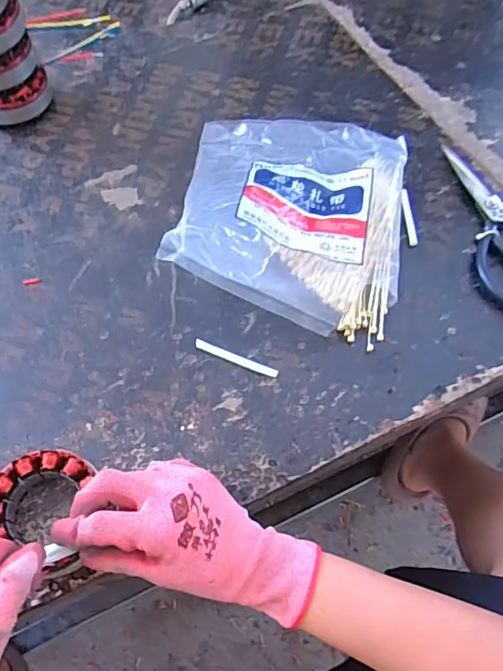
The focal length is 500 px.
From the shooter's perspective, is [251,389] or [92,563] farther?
[251,389]

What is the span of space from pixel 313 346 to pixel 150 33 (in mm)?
464

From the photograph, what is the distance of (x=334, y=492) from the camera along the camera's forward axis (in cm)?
78.7

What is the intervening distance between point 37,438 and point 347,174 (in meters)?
0.380

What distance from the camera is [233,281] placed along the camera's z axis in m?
0.400

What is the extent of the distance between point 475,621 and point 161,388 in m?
0.266

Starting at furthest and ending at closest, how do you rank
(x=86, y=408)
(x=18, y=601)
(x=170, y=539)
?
(x=86, y=408) > (x=170, y=539) > (x=18, y=601)

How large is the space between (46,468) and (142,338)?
0.143 metres

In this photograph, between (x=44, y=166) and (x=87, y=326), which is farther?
(x=44, y=166)

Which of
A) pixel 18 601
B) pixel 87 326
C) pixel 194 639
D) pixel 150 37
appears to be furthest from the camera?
pixel 194 639

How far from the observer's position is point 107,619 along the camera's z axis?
77.2cm

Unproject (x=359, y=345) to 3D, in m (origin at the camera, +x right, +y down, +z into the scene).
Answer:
(0.088, 0.012, 0.442)

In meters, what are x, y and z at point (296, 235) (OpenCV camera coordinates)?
(0.036, -0.083, 0.465)

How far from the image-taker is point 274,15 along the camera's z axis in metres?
0.675

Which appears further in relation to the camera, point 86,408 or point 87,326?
point 87,326

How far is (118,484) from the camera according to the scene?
286mm

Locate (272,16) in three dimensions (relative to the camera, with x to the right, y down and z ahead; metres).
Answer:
(0.018, -0.378, 0.674)

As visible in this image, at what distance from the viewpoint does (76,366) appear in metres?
0.410

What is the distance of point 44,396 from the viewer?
393 millimetres

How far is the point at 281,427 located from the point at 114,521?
162 millimetres

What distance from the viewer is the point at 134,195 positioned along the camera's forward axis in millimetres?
517

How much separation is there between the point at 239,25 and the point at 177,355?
0.456 metres

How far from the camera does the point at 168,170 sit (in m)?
0.535
